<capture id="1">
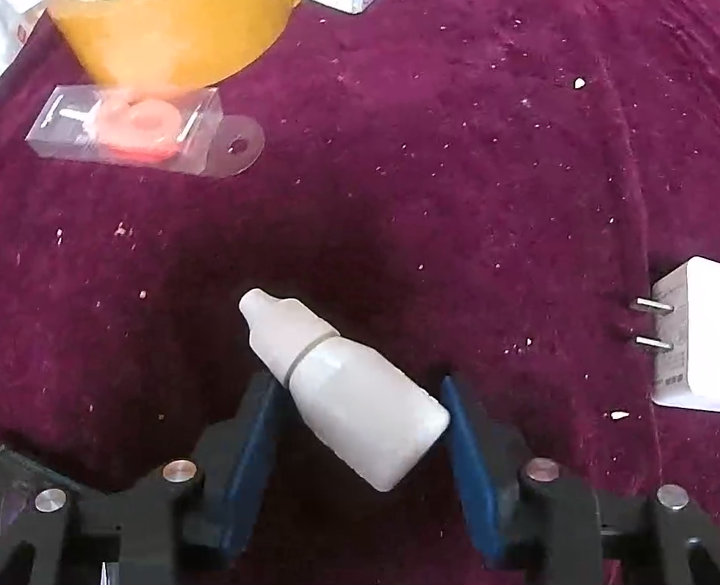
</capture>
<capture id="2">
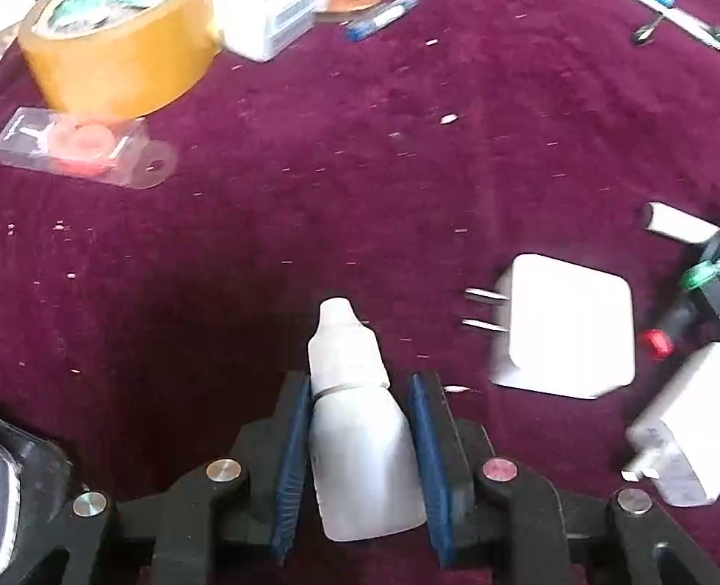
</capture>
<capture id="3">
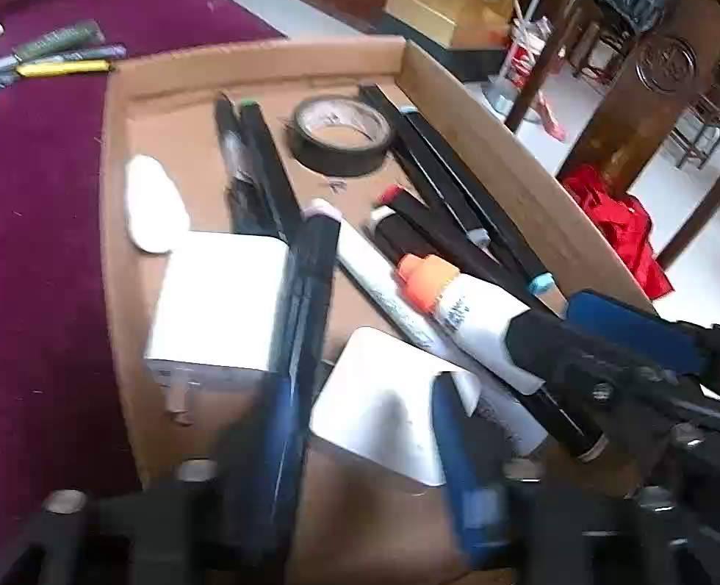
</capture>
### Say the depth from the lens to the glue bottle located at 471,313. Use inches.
The depth is 6.3 inches.

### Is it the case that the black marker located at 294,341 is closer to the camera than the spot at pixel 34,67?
yes

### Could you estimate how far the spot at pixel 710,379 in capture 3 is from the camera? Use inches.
Around 4.9 inches.

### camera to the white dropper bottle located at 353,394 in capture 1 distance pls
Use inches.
Its depth is about 3.9 inches.

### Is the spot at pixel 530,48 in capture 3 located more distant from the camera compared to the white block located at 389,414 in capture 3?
yes

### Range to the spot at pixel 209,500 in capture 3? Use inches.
It's 3.0 inches away.

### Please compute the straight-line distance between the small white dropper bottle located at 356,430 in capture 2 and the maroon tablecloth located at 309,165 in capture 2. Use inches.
Close to 4.9 inches.

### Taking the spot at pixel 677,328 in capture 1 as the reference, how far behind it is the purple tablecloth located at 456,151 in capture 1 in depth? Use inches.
The gap is 1.5 inches.

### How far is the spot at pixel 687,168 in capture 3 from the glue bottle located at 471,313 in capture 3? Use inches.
Roughly 118.6 inches in a straight line.

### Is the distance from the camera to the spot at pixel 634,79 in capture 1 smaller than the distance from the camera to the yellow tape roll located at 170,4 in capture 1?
no

